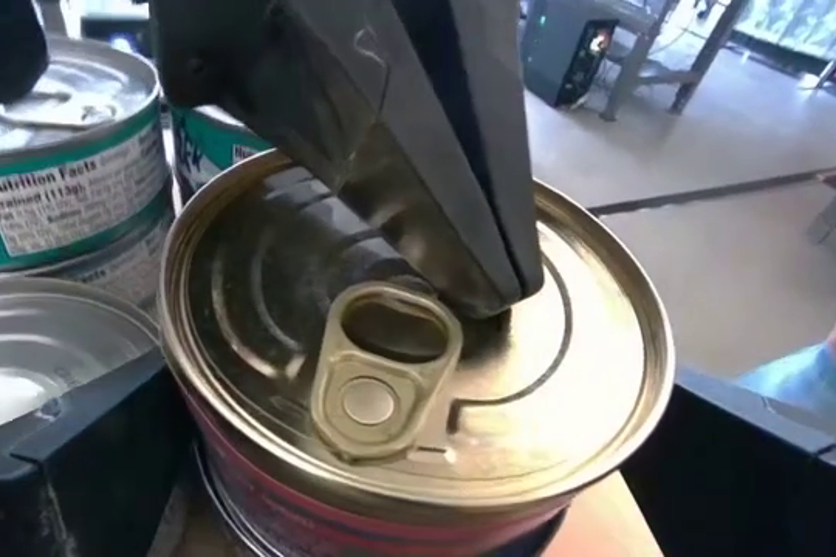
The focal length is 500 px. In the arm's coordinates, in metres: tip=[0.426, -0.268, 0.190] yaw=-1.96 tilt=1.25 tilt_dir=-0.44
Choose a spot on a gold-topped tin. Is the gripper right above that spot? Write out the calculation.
Gold-topped tin: at (406, 356)
Where the gripper would land: (407, 365)
Error right in the picture ≈ -0.005 m
Error up in the picture ≈ -0.017 m
Picture right, in the arm's axes = (cos(yaw), sin(yaw)) = (cos(-1.96), sin(-1.96)) = (-0.379, -0.925)
Picture up, in the arm's axes = (-sin(yaw), cos(yaw)) = (0.925, -0.379)
Move = error right × picture right + error up × picture up = -0.005 × (-0.379, -0.925) + (-0.017) × (0.925, -0.379) = (-0.014, 0.011) m
Goal = tip + move = (0.426, -0.268) + (-0.014, 0.011) = (0.412, -0.257) m
Distance to move = √((-0.014)² + 0.011²) = 0.018 m
Lined up (within 0.02 m)? 0.018 < 0.02, so yes
